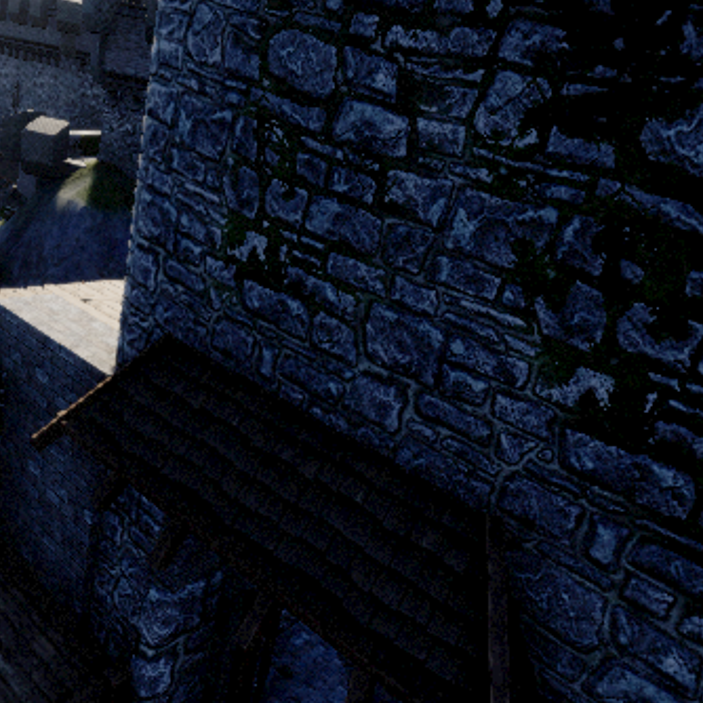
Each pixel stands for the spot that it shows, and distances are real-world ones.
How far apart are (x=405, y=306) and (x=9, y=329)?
6842 mm

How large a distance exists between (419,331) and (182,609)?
205 inches

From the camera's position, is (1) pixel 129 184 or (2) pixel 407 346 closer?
(2) pixel 407 346

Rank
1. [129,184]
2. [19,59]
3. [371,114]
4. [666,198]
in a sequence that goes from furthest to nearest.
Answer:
[19,59]
[129,184]
[371,114]
[666,198]

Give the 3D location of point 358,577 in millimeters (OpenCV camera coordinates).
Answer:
(52, 1910, 5937)

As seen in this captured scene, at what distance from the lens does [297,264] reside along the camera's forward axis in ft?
21.3

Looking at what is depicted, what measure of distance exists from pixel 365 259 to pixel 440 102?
4.91 feet

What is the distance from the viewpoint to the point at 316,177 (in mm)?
6182

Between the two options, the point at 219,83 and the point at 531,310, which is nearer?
the point at 531,310

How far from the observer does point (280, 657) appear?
1115cm

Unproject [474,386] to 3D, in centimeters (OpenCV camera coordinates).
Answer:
(100, 26, 558)

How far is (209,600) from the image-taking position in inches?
357

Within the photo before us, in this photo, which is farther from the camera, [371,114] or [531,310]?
[371,114]

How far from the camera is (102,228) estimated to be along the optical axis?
2375 cm

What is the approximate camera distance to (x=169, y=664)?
888 centimetres

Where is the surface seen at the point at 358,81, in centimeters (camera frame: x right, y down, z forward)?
(6, -239, 574)

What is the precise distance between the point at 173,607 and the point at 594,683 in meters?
5.13

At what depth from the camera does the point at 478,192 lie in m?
5.27

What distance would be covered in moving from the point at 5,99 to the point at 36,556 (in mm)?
44305

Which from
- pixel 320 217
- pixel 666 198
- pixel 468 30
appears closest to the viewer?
pixel 666 198

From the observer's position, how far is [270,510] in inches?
256

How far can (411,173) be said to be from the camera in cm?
559

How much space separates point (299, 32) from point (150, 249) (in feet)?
10.2
